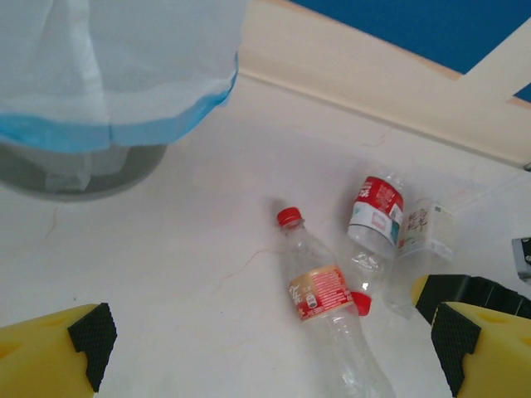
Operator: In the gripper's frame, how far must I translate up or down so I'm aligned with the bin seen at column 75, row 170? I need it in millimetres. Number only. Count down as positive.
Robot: 35
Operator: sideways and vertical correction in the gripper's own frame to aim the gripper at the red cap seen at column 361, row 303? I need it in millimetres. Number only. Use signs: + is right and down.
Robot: 108, 203
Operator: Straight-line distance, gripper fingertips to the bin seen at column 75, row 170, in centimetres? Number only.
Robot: 28.2
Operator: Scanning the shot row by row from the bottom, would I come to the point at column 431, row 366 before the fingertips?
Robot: yes
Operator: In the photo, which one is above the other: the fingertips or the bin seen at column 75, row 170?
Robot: the bin seen at column 75, row 170
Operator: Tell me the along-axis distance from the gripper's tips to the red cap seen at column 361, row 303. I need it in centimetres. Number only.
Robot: 22.1
